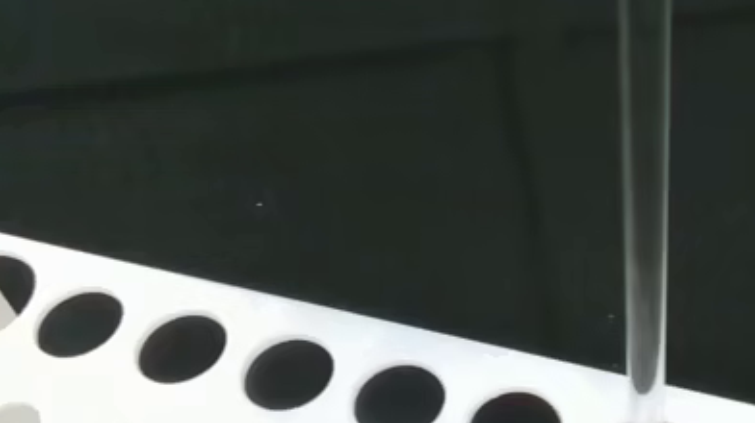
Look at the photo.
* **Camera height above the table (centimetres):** 32
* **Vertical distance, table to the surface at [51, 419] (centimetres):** 9
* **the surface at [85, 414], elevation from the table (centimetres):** 9
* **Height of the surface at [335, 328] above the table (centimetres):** 9
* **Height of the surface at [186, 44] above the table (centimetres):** 0
